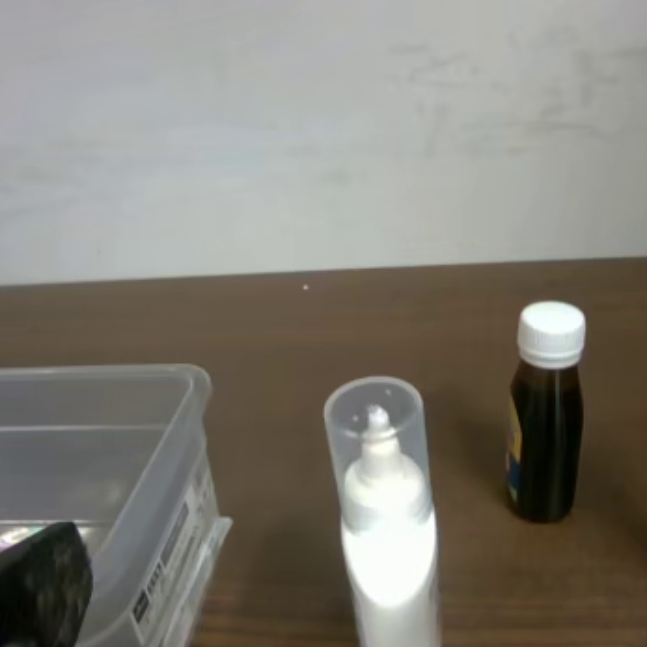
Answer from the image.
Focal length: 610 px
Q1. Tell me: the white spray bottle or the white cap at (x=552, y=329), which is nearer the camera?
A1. white spray bottle

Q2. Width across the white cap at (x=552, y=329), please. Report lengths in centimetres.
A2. 2.9

